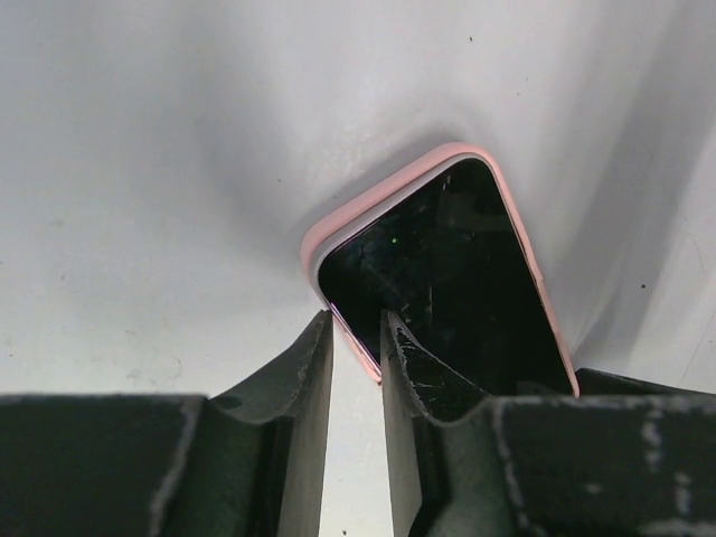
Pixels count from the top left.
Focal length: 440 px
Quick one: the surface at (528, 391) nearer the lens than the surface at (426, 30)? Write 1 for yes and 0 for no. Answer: 0
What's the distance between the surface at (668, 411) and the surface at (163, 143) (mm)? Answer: 130
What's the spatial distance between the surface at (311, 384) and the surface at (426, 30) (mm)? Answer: 110
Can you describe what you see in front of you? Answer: A phone in a pink case lies face up, with its black screen showing, on a whitish surface with small specks and marks. My two dark gripper fingers reach in from the bottom of the view, partly in front of the phone. Soft shadows fall across the surface.
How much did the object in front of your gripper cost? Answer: I can't tell its price from this photo.
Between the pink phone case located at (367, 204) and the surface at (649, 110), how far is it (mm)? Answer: 118
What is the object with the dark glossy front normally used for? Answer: Making calls and using apps
